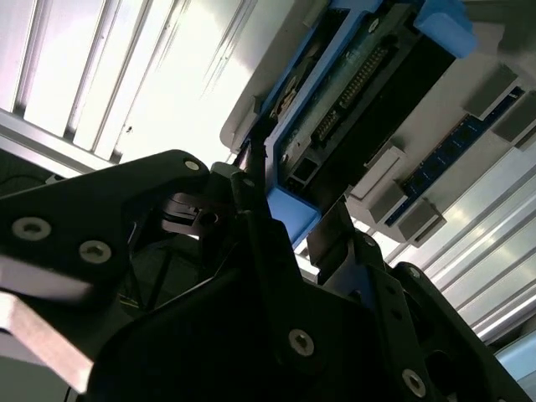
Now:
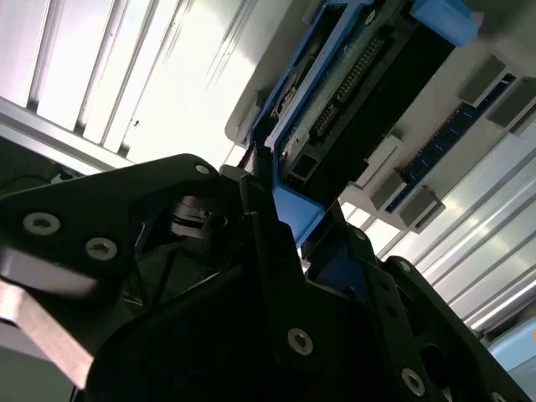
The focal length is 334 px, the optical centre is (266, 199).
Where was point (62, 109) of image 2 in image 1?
[50, 115]
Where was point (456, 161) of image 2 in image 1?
[460, 173]
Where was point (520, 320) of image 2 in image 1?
[524, 332]
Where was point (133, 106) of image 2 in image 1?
[126, 112]
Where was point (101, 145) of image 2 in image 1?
[92, 152]
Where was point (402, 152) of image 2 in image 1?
[403, 164]
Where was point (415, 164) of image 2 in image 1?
[416, 177]
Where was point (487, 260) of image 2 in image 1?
[488, 273]
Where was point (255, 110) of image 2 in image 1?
[253, 117]
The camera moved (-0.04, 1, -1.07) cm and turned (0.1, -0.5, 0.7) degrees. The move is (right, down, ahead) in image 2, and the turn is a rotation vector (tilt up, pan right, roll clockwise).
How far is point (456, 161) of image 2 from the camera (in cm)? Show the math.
In image 1: (460, 173)
Lens distortion: small
Corrected for the turn = (460, 173) rotated by (-0.1, 0.5, -0.7) degrees = (464, 171)
Shift in y = 171 - 161 = 10 px
Pixels from centre = 171 - 199 = -28 px
Depth = (focal length × move down - pixels from centre × move ahead) / shift = (334 × 1 - (-28) × (-1.07)) / 10 = (334 - 29.96) / 10 = 304.04 / 10 = 30.4 cm
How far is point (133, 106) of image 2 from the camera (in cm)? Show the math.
In image 1: (126, 112)
Lens distortion: small
Corrected for the turn = (126, 112) rotated by (-0.1, 0.5, -0.7) degrees = (128, 115)
Shift in y = 115 - 106 = 9 px, too small to triangulate
Estimated depth ≈ 27.8 cm
